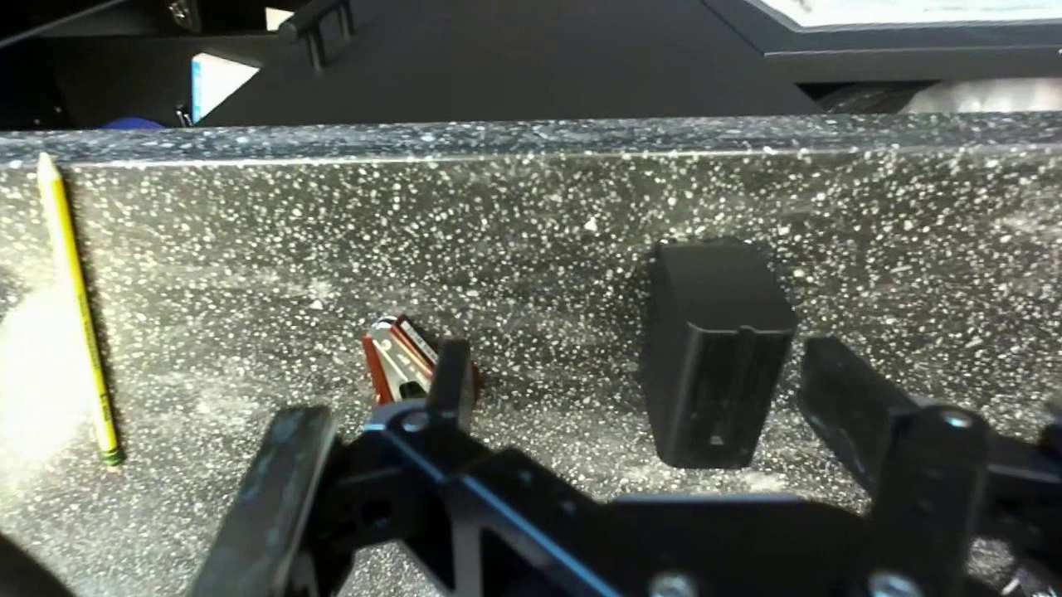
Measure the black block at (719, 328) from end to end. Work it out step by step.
True span ~ 8.9 cm
Edges: (705, 468), (729, 240)
Apparent span = sqrt((729 - 705)**2 + (468 - 240)**2) = 229 px
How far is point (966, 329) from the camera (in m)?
0.266
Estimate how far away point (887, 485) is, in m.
0.091
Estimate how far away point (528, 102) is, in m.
0.330
